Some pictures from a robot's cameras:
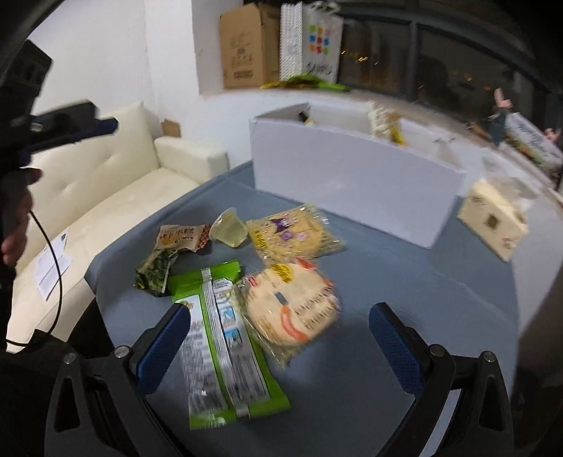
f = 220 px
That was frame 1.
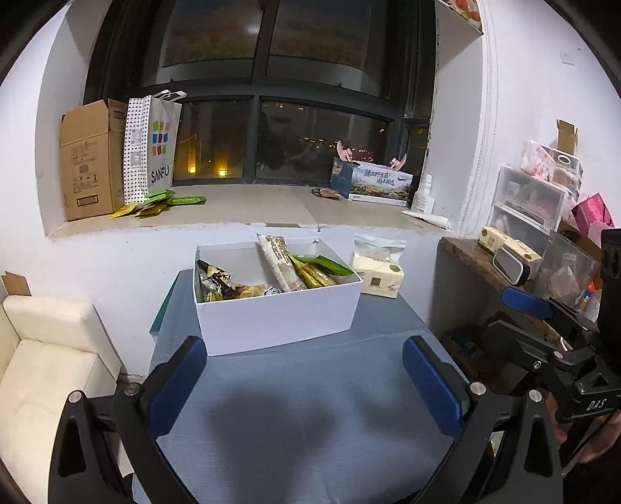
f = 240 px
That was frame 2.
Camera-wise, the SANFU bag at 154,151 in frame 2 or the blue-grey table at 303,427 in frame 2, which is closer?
Closer: the blue-grey table

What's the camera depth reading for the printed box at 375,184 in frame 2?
36.6 in, roughly.

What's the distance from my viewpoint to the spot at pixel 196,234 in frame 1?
It's about 10.3 in away.

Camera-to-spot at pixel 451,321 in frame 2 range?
Close to 41.8 in.

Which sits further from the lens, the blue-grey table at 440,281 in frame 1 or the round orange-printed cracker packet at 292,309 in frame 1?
The blue-grey table is the farther one.

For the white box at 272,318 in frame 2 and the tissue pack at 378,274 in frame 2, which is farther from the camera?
The tissue pack is more distant.

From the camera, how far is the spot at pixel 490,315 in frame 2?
43.2 in, roughly.

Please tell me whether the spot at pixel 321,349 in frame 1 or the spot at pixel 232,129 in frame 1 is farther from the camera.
the spot at pixel 232,129 in frame 1

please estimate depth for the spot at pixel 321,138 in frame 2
The depth is 40.3 in.

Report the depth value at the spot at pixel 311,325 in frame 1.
It's roughly 6.6 in from the lens.

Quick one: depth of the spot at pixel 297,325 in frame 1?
Its depth is about 6.5 in.

